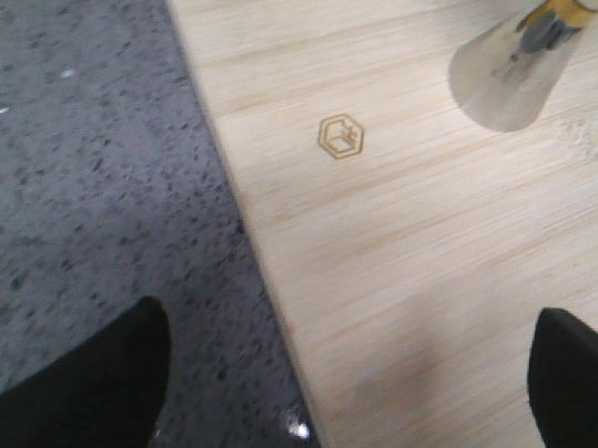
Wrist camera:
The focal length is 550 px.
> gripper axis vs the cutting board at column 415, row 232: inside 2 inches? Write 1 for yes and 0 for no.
1
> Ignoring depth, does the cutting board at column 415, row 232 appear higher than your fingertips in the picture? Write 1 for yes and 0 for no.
1
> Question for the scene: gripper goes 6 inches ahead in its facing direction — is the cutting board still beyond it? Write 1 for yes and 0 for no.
0
